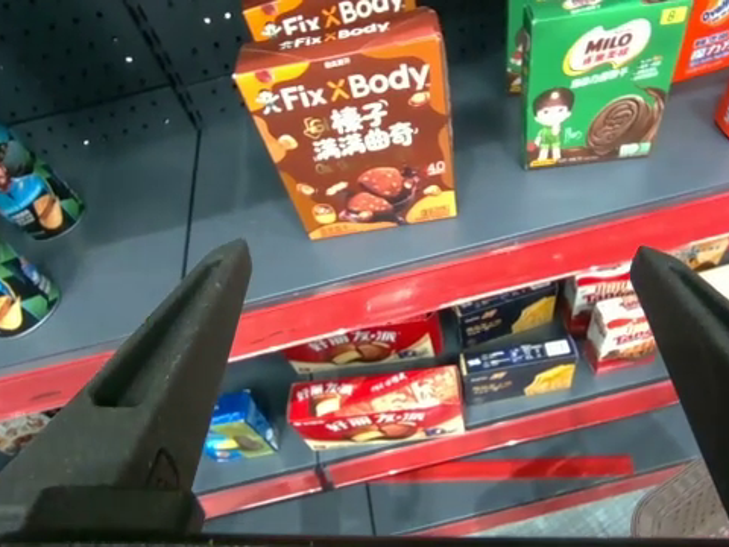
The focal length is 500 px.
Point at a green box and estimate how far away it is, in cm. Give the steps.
Location: (593, 76)
Endpoints: (522, 87), (672, 79)
Size in pixels = sqrt((672 - 522)^2 + (87 - 79)^2) = 150 px
Actual size ≈ 11.8 cm
Distance from the camera = focal length * actual size / size in pixels = 500 * 11.8 / 150 = 39.3 cm
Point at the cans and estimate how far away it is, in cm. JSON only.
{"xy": [9, 167], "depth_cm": 45.5}
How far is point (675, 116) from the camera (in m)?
0.480
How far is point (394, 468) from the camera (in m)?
0.769
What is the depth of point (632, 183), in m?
0.438
